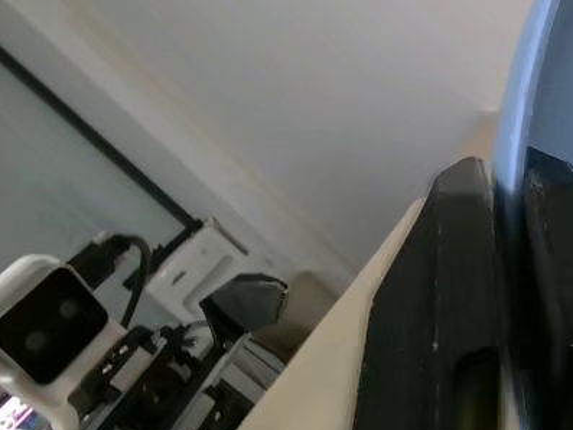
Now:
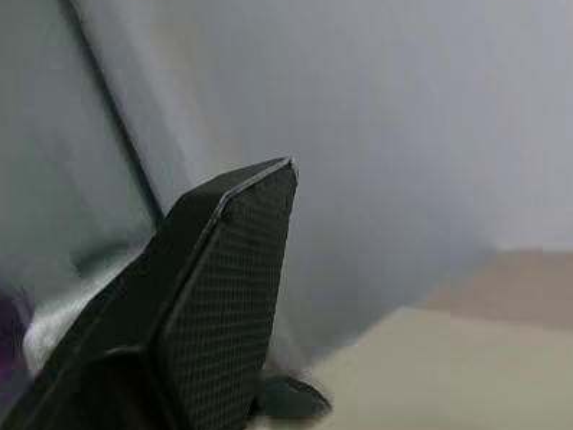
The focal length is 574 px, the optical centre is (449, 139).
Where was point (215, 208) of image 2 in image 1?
on the gripper
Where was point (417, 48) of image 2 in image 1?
out of view
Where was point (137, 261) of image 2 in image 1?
on the gripper
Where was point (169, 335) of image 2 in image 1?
on the gripper
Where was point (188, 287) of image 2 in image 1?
on the gripper
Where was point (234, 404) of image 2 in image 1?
on the gripper
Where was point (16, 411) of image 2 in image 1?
on the gripper
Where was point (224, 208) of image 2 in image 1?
on the gripper
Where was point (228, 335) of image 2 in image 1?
on the gripper
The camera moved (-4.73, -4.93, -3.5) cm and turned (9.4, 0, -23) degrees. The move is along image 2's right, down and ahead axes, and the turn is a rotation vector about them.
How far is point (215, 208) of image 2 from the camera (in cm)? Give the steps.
Match in image 1: it moves with the camera, so can't triangulate
Estimated depth: about 7.1 cm
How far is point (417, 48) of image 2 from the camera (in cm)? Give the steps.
Match in image 1: out of view, so can't triangulate
Estimated depth: about 92.2 cm
